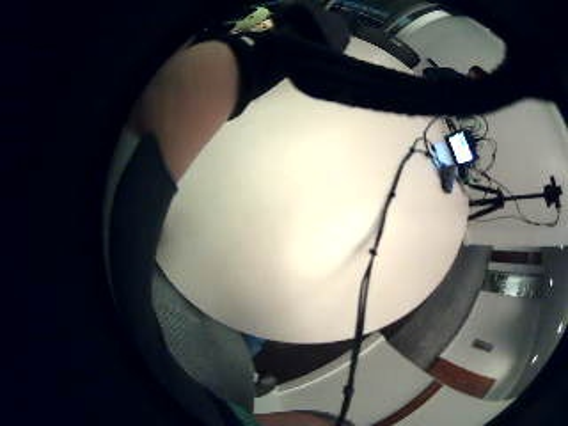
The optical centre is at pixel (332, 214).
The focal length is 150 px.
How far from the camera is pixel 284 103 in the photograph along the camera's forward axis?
0.22 meters

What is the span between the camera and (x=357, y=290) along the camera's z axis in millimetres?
241

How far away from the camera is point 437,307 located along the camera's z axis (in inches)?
60.37

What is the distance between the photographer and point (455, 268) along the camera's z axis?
1852 mm

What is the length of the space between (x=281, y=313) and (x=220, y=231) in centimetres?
16.2

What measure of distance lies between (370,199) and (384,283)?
0.17m

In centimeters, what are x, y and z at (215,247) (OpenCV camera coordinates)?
(-18.0, 5.0, 17.1)

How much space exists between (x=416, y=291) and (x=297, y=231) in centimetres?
32.3

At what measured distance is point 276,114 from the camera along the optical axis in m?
0.21

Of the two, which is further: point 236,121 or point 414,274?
point 414,274

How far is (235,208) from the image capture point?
0.609 ft

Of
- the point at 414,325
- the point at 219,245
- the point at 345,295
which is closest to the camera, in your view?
the point at 219,245

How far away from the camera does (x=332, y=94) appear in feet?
0.83

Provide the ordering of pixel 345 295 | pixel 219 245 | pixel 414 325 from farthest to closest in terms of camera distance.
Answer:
1. pixel 414 325
2. pixel 345 295
3. pixel 219 245

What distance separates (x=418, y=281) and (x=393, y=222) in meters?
0.17

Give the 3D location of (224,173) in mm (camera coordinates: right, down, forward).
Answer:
(-171, -66, 181)

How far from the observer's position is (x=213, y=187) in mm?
174

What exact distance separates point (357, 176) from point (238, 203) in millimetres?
204

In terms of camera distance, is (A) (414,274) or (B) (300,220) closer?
(B) (300,220)

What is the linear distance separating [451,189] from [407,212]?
0.736ft

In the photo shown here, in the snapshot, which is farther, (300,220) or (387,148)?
(387,148)

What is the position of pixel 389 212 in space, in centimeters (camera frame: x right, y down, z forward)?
(11.2, -0.5, 27.6)

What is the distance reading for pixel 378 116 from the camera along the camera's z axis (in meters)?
0.29
